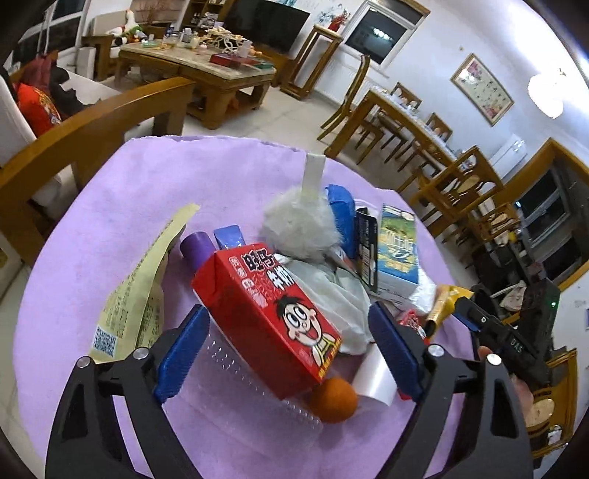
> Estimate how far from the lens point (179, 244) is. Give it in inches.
Looking through the camera, point (179, 244) is about 6.8 in away.
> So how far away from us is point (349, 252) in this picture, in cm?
Relative to the camera, point (349, 252) sits at a depth of 20.2 cm.
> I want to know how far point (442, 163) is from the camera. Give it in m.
Point (442, 163) appears at a camera distance of 1.477 m.
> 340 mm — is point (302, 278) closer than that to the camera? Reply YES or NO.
YES
